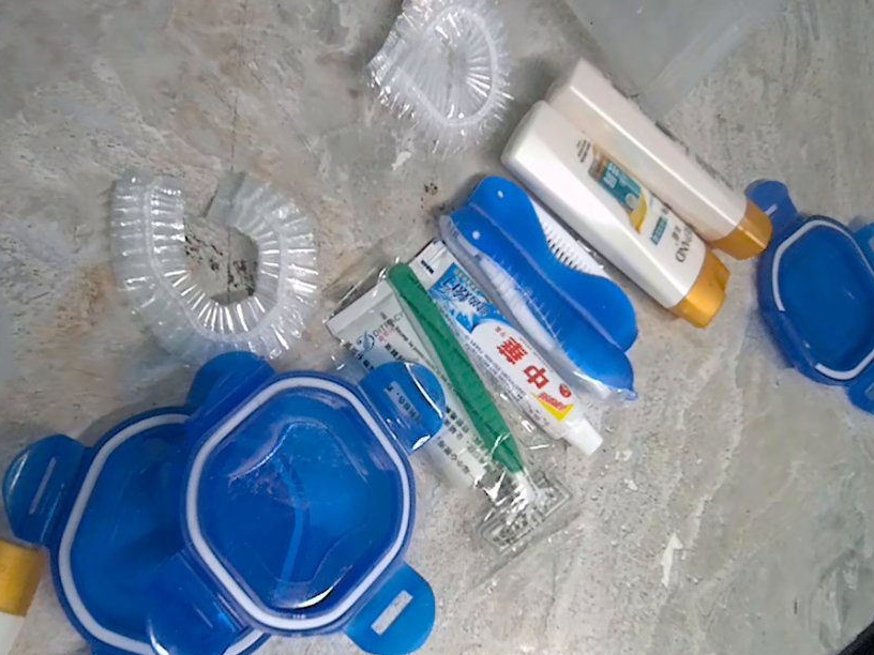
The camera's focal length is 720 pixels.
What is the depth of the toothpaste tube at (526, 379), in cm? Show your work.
Actual size ~ 10.7 cm
Edges: (417, 256), (591, 452)
Size in the image = sqrt((591 - 417)**2 + (452 - 256)**2) = 262 px
Depth = focal length * actual size / size in the image = 720 * 10.7 / 262 = 29.4 cm
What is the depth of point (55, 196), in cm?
25.8
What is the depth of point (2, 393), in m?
0.241
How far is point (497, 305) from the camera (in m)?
0.315
